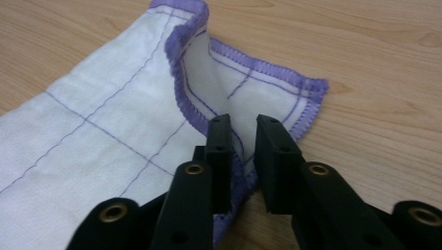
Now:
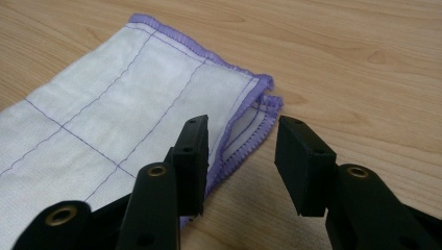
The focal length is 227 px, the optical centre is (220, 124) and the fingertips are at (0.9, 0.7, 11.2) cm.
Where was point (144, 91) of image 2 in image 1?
[171, 80]
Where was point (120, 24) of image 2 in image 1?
[140, 12]
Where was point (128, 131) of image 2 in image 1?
[158, 123]
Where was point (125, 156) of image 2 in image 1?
[156, 150]
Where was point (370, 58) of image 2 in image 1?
[422, 41]
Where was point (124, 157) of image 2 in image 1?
[155, 152]
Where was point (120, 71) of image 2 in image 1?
[144, 59]
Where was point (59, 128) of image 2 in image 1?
[83, 121]
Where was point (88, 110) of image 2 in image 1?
[112, 102]
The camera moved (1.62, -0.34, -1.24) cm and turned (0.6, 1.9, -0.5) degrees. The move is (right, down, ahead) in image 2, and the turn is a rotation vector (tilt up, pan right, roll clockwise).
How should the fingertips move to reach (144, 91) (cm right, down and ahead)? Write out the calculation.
Same point in image 1: (171, 80)
Lens distortion: small
With the camera's turn undone = (171, 80) rotated by (-0.6, -1.9, 0.5) degrees = (164, 82)
Shift in x = 164 - 144 = 20 px
Pixels from centre = 164 - 220 = -56 px
Depth = (focal length × move right - pixels from centre × move ahead) / shift = (227 × 1.62 - (-56) × (-1.24)) / 20 = (367.74 - 69.44) / 20 = 298.3 / 20 = 14.9 cm
Right of the camera = (x - centre x) × depth / focal length = (144 - 220) × 14.9 / 227 = -5.0 cm
Down from the camera = (y - centre y) × depth / focal length = (91 - 124) × 14.9 / 227 = -2.2 cm
Offset = (right, down, depth) - fingertips = (-5.0, -2.2, 14.9) - (0.9, 0.7, 11.2) = (-5.9, -2.9, 3.7) cm
Would closing now pinch that exact spot? no
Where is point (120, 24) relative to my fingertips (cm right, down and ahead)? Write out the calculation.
Same point in image 1: (140, 12)
Lens distortion: small
With the camera's turn undone = (140, 12) rotated by (-0.6, -1.9, 0.5) degrees = (133, 13)
Shift in x = 133 - 120 = 13 px
Pixels from centre = 133 - 220 = -87 px
Depth = (focal length × move right - pixels from centre × move ahead) / shift = (227 × 1.62 - (-87) × (-1.24)) / 13 = (367.74 - 107.88) / 13 = 259.86 / 13 = 20.0 cm
Right of the camera = (x - centre x) × depth / focal length = (120 - 220) × 20.0 / 227 = -8.8 cm
Down from the camera = (y - centre y) × depth / focal length = (24 - 124) × 20.0 / 227 = -8.8 cm
Offset = (right, down, depth) - fingertips = (-8.8, -8.8, 20.0) - (0.9, 0.7, 11.2) = (-9.7, -9.5, 8.8) cm
Would closing now pinch that exact spot? no
